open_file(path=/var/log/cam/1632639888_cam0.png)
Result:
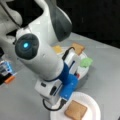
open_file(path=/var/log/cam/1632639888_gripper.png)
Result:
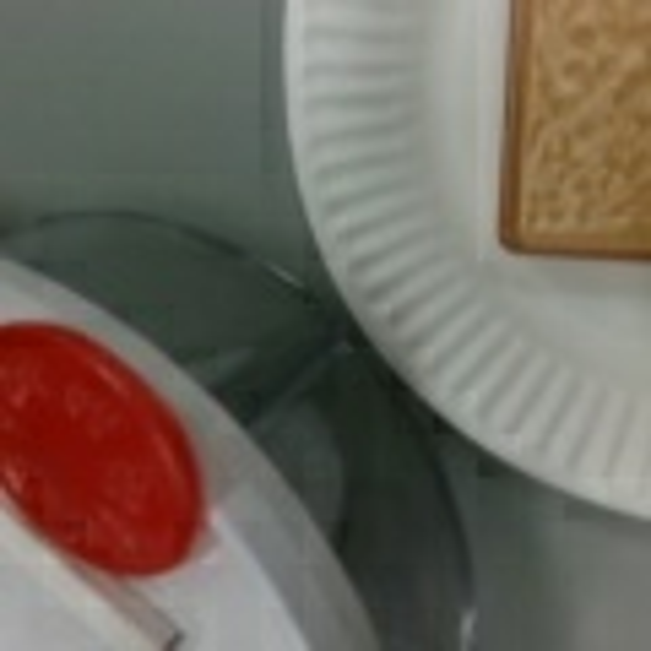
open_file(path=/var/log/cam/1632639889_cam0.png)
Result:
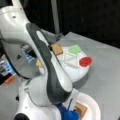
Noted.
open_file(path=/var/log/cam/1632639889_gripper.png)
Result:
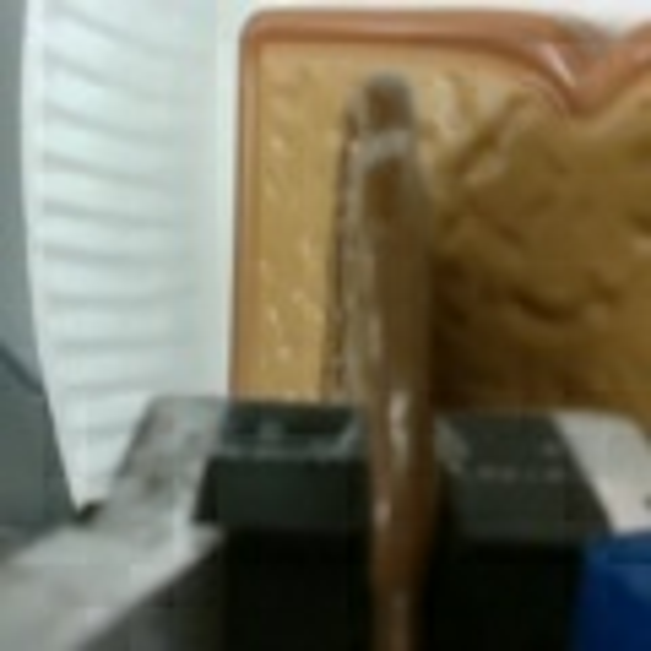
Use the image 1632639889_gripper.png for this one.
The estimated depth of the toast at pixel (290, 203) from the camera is 11.3 cm.
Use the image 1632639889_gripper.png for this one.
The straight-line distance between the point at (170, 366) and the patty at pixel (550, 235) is 8.8 cm.
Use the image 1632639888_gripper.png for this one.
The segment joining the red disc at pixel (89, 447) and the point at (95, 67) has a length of 14.7 cm.
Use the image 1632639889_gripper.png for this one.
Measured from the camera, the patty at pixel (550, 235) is 9.3 cm away.
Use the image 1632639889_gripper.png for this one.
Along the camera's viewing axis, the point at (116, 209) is 15.3 cm out.
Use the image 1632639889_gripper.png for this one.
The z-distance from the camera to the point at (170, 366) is 15.8 cm.
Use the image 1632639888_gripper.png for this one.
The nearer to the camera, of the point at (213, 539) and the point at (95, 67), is the point at (213, 539).
